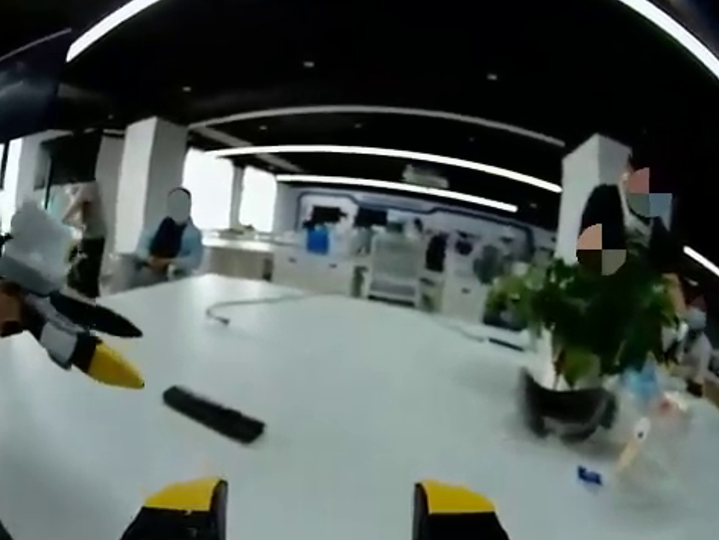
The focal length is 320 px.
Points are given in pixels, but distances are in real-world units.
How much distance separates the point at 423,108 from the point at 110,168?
424.0 cm

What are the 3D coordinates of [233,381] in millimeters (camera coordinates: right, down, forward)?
(-187, 163, 432)

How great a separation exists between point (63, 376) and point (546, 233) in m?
6.120

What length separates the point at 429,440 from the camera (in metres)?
0.361

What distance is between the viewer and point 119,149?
3563mm

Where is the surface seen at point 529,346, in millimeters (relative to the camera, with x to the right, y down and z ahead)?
(545, 213, 898)

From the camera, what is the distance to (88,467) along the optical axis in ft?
0.594

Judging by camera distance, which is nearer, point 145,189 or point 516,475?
point 516,475

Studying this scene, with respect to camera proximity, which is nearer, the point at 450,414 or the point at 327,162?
the point at 450,414

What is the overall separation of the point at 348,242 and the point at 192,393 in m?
3.239

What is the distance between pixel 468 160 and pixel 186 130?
13.561ft

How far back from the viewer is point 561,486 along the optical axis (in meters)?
0.274

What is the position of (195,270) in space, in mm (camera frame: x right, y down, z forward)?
(-1220, -34, 2200)

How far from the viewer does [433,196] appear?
17.235ft

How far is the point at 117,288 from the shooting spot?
66.95 inches

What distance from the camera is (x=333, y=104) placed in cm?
343.5

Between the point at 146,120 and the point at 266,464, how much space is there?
14.975ft

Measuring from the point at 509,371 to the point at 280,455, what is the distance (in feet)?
1.864

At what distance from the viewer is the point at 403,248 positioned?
8.843 ft

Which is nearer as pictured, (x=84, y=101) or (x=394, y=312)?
(x=394, y=312)

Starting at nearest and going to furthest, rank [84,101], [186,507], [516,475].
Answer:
1. [186,507]
2. [516,475]
3. [84,101]

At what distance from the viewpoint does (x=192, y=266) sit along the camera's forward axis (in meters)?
2.143

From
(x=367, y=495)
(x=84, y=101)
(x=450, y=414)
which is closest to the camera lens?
(x=367, y=495)
